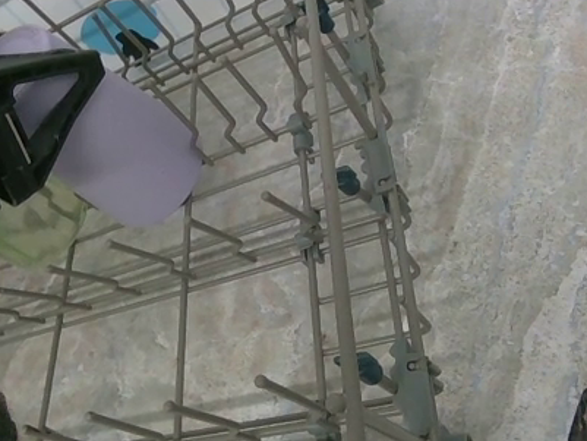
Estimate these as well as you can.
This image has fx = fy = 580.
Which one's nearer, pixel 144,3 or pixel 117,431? Pixel 117,431.
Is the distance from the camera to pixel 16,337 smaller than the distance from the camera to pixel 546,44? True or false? False.
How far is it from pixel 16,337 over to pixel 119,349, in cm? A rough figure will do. About 11 centimeters.
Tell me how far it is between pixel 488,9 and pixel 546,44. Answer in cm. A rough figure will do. About 6 centimeters.
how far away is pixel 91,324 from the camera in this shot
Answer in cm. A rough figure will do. About 43 centimeters.
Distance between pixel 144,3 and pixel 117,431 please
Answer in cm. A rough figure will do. About 39 centimeters.
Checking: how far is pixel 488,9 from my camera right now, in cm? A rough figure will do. About 40 centimeters.
